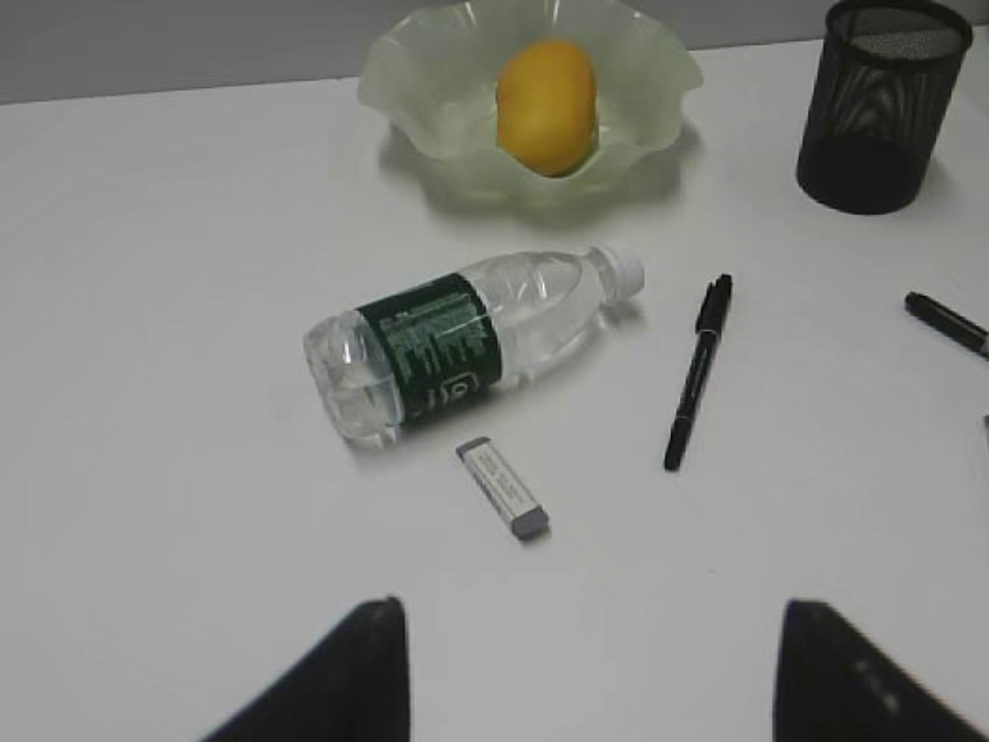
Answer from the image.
As far as I can tell, the pen near (969,334) is 19.5 in from the camera.
The yellow mango has a width of 2.3 in.
In this image, the depth of the yellow mango is roughly 22.1 in.
